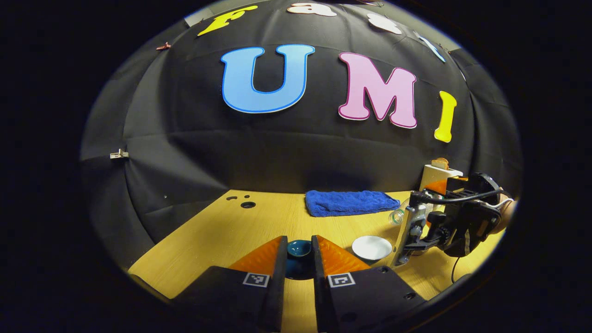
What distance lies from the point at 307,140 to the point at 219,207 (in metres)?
0.41

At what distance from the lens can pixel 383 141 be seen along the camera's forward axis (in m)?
0.49

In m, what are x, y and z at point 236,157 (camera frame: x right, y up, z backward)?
(-0.228, 0.058, -0.532)

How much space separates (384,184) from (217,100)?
75.7 cm

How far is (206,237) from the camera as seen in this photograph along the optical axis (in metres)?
0.29

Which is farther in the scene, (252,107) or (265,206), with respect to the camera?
(265,206)

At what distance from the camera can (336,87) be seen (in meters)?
0.42

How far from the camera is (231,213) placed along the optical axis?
433 millimetres

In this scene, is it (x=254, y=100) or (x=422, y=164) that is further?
(x=422, y=164)

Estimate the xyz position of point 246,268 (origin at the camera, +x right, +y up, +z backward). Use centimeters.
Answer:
(-3.6, -7.9, -8.0)

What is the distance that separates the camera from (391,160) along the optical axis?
1.677 feet

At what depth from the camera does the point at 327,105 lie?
0.45 m

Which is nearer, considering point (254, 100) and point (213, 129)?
point (254, 100)

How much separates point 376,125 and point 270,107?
14.99 inches

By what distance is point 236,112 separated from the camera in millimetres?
441

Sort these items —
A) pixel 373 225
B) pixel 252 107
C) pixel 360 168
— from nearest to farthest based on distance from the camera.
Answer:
1. pixel 373 225
2. pixel 252 107
3. pixel 360 168

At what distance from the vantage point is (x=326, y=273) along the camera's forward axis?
75mm

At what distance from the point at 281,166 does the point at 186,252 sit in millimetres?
452

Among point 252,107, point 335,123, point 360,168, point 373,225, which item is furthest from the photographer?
point 360,168

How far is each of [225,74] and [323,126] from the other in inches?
15.99

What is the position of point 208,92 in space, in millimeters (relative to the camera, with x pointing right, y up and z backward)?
(-313, 314, -390)

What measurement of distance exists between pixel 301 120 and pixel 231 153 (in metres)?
0.29

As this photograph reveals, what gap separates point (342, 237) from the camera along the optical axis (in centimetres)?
33.0
